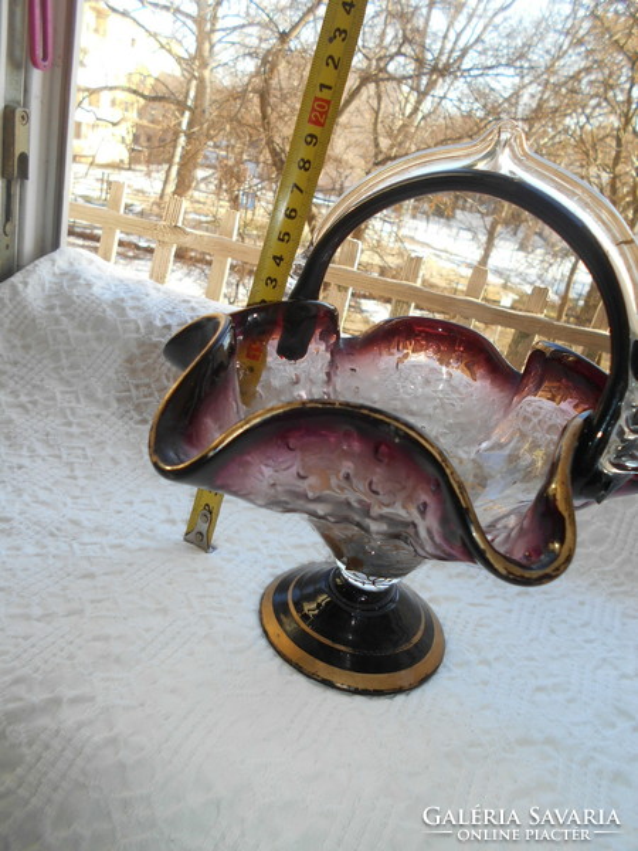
Operator: From the image, estimate how long the glass pedestal foot at x=352, y=631 really is. Use cm. Leave out the unit.
Robot: 8.6
Operator: how far away is the glass pedestal foot at x=352, y=631 from the camera in this shot
Use cm. Leave out the unit.
Robot: 44.6
